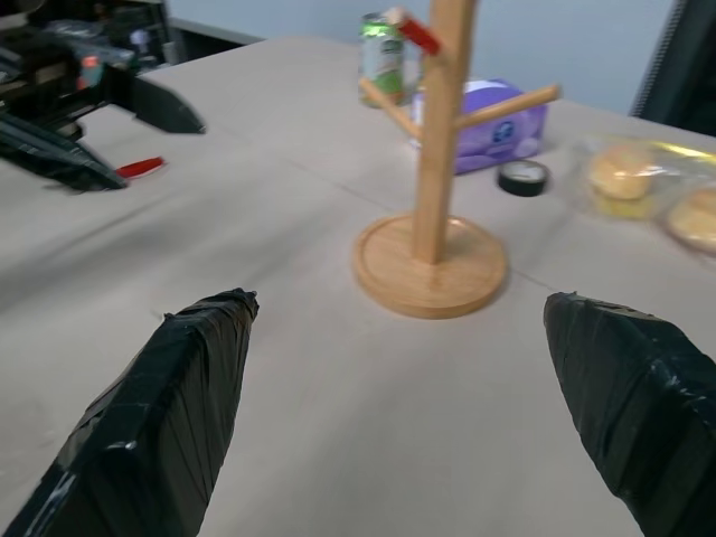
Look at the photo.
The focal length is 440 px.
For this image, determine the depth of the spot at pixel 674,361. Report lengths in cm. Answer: 6.3 cm, roughly.
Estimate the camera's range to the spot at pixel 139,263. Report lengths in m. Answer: About 0.372 m.
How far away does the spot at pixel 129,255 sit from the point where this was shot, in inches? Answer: Around 15.0 in.
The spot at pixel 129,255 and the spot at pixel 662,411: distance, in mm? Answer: That's roughly 397 mm.
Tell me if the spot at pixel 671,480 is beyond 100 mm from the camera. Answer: no
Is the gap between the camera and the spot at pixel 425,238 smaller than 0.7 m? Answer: yes
